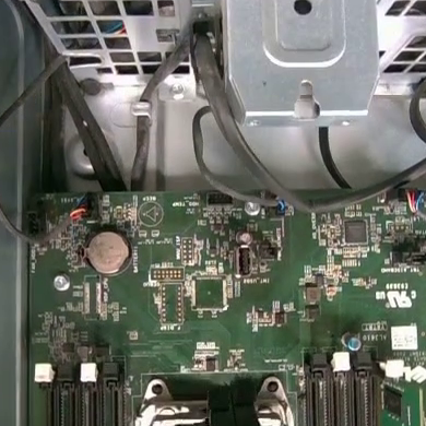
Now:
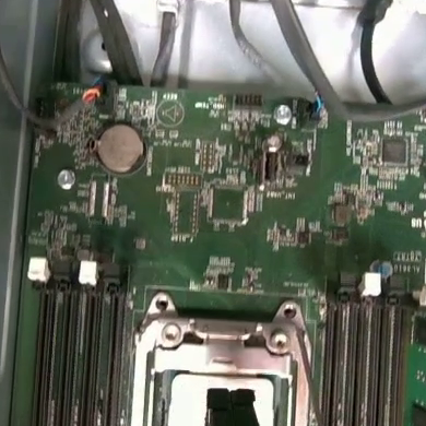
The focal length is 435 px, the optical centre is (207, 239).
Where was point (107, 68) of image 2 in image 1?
[90, 170]
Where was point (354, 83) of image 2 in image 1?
[316, 167]
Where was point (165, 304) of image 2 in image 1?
[160, 388]
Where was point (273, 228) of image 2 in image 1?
[251, 312]
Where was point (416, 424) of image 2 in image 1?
out of view
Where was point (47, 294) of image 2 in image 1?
[53, 391]
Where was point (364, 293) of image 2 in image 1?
[335, 369]
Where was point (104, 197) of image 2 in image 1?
[97, 295]
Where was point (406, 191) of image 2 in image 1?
[369, 267]
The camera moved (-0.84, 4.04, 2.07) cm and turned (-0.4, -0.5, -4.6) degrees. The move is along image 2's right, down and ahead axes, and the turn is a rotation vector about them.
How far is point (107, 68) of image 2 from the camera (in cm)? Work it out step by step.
In image 1: (90, 170)
Lens distortion: small
With the camera's turn undone = (90, 170) rotated by (0.4, 0.5, 4.6) degrees = (100, 158)
Shift in y = 158 - 68 = 90 px
Pixels from centre = 158 - 239 = -81 px
Depth = (focal length × move down - pixels from centre × move ahead) / shift = (435 × 4.04 - (-81) × 2.07) / 90 = (1757.4 - (-167.67)) / 90 = 1925.07 / 90 = 21.4 cm
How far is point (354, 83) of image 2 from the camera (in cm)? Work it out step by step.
In image 1: (316, 167)
Lens distortion: small
With the camera's turn undone = (316, 167) rotated by (0.4, 0.5, 4.6) degrees = (326, 173)
Shift in y = 173 - 83 = 90 px
Pixels from centre = 173 - 239 = -66 px
Depth = (focal length × move down - pixels from centre × move ahead) / shift = (435 × 4.04 - (-66) × 2.07) / 90 = (1757.4 - (-136.62)) / 90 = 1894.02 / 90 = 21.0 cm
